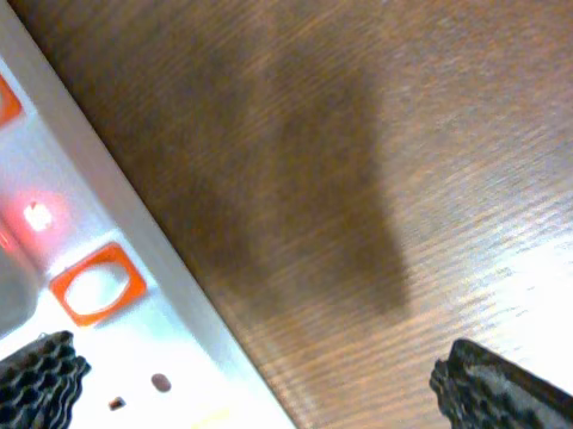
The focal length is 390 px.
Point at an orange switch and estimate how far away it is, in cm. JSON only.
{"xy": [98, 286], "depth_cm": 10.0}
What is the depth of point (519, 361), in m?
0.11
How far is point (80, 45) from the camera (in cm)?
11.2
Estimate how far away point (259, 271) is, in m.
0.12
